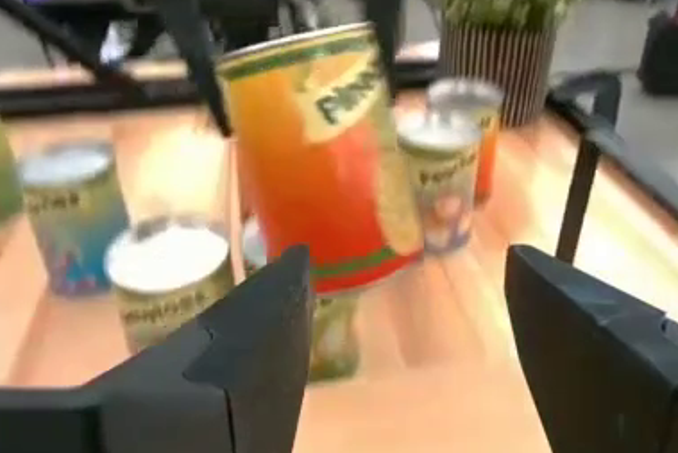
Fingertips: closer than 0.057 m to the can located at (322, 163)? Write 1 for yes and 0 for no. 0
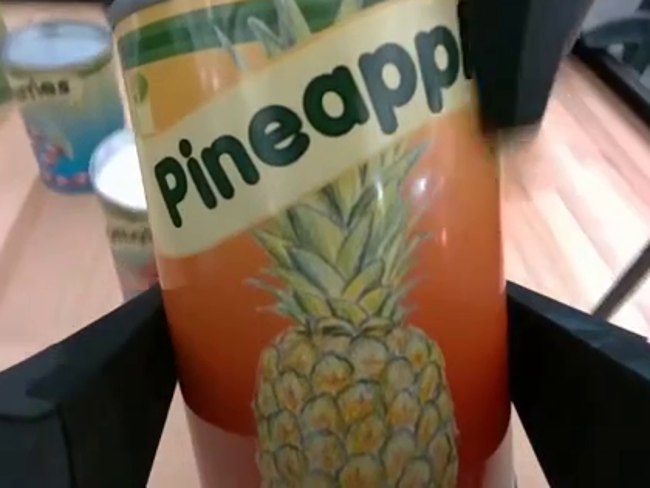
Fingertips: closer than 0.083 m to the pineapple can? Write 1 for yes and 0 for no. 1
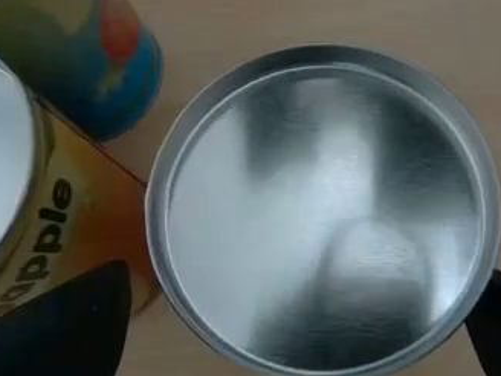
Fingertips: closer than 0.01 m to the newly set can? Write 1 for yes and 0 for no. 0
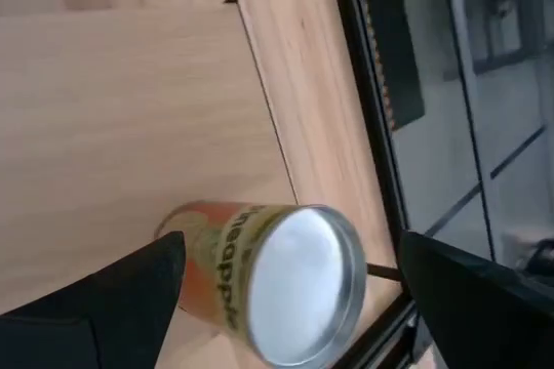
Fingertips: closer than 0.05 m to the Pineapple can located at (269, 273)? Write 1 for yes and 0 for no. 1
